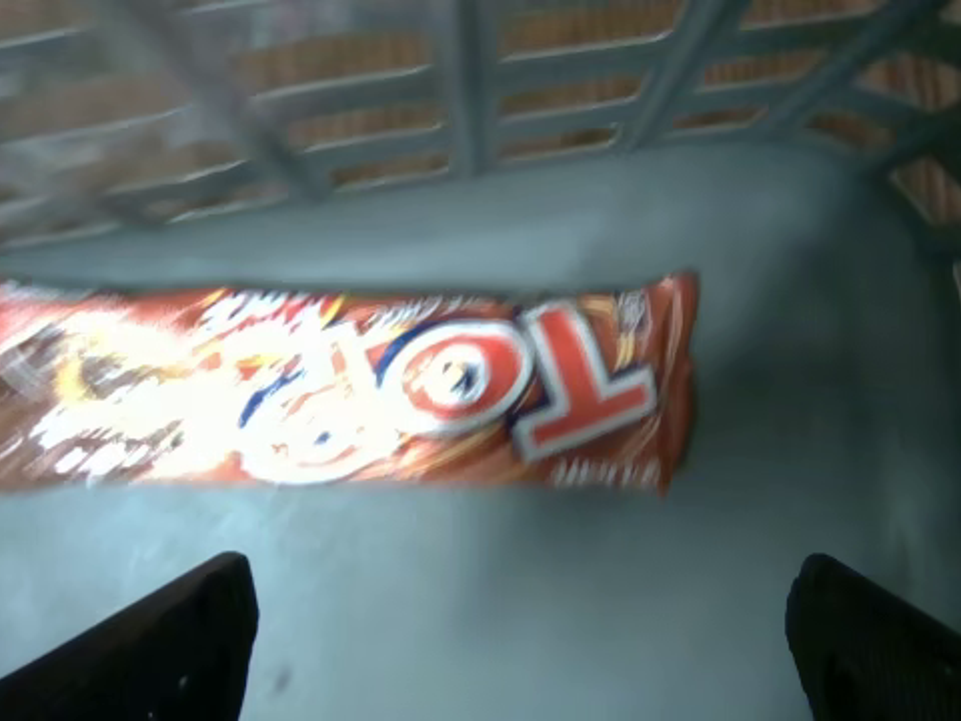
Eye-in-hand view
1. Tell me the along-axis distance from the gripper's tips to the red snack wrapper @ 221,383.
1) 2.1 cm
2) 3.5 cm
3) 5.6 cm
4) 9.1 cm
3)
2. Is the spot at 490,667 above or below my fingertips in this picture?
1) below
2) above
1)
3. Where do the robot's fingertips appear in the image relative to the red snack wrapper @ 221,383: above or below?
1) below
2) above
1)
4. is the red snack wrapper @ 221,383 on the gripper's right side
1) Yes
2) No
2)
